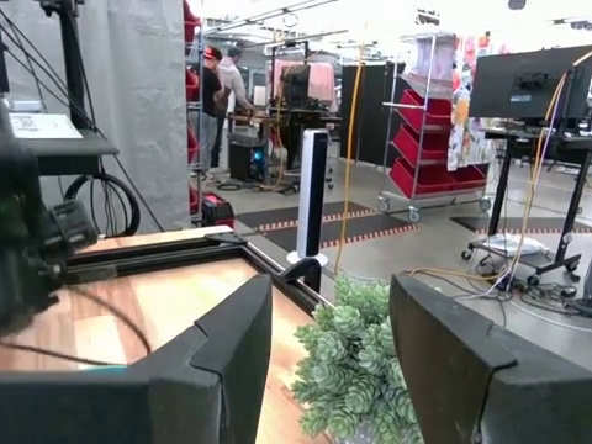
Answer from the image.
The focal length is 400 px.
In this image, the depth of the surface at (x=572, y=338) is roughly 2.2 m.
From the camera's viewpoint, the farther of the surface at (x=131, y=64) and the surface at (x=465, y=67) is the surface at (x=465, y=67).
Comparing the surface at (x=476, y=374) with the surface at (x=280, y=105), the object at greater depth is the surface at (x=280, y=105).
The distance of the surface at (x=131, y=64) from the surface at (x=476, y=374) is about 2.3 m.
